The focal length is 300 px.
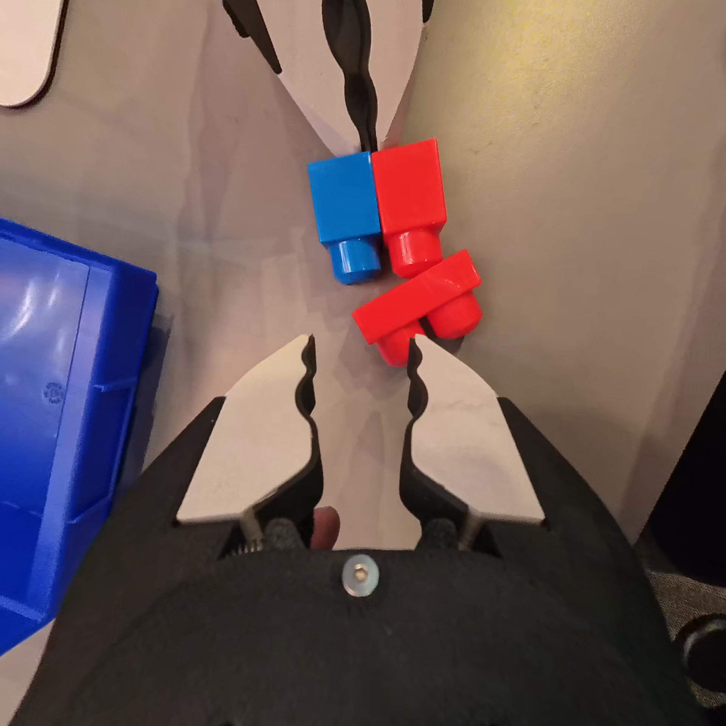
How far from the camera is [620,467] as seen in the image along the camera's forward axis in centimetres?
17.9

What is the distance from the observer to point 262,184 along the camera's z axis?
0.183 metres

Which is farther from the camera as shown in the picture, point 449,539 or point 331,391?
point 331,391

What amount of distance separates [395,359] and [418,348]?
1.91 inches

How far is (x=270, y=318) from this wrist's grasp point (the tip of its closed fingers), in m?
0.077

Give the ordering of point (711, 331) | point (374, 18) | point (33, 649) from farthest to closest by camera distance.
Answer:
1. point (33, 649)
2. point (711, 331)
3. point (374, 18)

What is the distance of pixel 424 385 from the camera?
0.315ft

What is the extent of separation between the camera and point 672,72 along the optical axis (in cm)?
15.7

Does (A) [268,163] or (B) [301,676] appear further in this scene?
(A) [268,163]

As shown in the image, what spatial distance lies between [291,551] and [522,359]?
169 mm

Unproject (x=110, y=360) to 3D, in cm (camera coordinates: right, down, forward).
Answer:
(-13.0, -0.1, 15.7)

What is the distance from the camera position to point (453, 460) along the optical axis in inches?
2.85

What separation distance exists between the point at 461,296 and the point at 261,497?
12.7 centimetres

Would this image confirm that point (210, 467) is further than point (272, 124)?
No

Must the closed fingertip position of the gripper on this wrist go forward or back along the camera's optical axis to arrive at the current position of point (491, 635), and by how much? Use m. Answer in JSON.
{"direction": "back", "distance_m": 0.100}

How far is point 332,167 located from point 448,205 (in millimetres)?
69

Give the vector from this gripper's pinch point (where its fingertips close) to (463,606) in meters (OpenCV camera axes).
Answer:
(0.015, 0.047, -0.097)

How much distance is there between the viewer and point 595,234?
168 mm

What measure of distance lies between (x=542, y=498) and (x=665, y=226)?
7.49 inches

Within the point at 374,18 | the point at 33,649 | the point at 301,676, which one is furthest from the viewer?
the point at 33,649

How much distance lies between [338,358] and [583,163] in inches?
6.80

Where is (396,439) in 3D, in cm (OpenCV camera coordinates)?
(2.1, 4.8, 19.1)

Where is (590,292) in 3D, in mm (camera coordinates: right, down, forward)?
(128, -40, 172)

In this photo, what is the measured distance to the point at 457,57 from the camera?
16.6 centimetres

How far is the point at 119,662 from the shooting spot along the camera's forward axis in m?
0.041

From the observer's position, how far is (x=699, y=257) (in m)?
0.164

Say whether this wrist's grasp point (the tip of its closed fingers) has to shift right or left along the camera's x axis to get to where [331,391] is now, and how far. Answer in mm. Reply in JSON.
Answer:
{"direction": "left", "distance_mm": 19}
